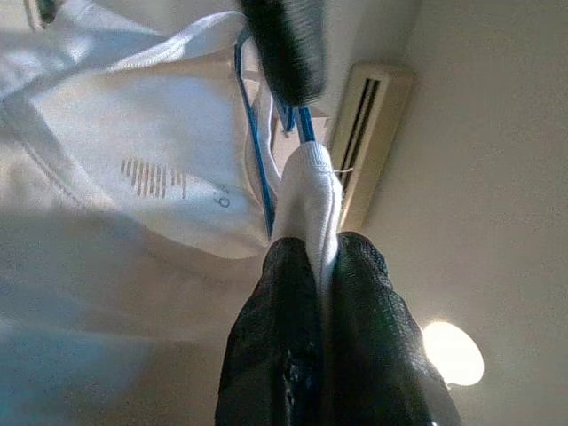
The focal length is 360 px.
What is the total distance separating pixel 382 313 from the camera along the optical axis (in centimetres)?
6.3

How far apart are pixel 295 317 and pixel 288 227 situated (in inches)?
1.16

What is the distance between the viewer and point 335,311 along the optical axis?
69mm

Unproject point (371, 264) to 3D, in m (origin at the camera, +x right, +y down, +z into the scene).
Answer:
(0.018, 0.012, 0.072)

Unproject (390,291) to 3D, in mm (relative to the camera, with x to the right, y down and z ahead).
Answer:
(20, 16, 68)

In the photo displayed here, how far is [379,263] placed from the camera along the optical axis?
7.4 cm

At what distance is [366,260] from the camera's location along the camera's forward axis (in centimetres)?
7.4

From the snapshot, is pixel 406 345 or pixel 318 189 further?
pixel 318 189

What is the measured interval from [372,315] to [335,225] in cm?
2.4

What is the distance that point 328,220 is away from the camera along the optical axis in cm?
8.1

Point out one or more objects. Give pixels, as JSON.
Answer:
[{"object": "hanger", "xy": [256, 150]}]

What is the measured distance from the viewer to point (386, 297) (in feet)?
0.216

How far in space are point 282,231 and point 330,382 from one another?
38mm

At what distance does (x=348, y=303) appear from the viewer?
67mm

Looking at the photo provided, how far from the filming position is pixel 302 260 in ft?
0.248
